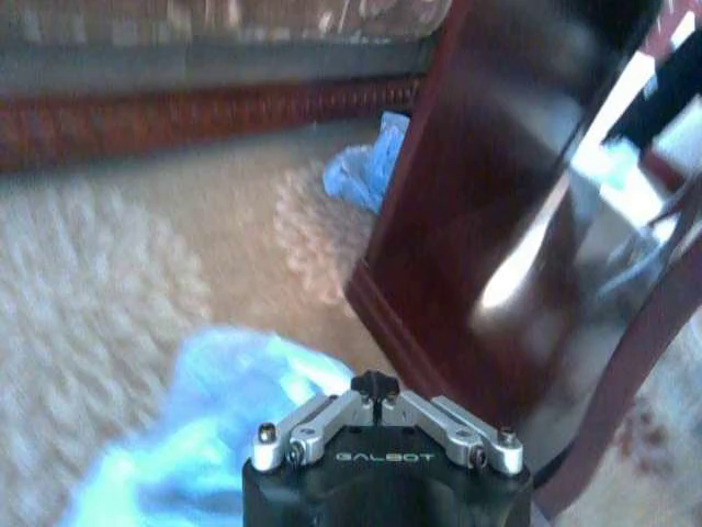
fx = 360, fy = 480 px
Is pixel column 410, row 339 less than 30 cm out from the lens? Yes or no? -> no
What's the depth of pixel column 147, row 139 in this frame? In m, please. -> 0.618
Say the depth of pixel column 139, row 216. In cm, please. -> 65.2
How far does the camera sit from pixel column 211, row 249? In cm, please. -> 66.6
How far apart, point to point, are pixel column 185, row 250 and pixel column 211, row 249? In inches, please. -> 1.7
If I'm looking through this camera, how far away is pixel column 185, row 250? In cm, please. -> 64.7
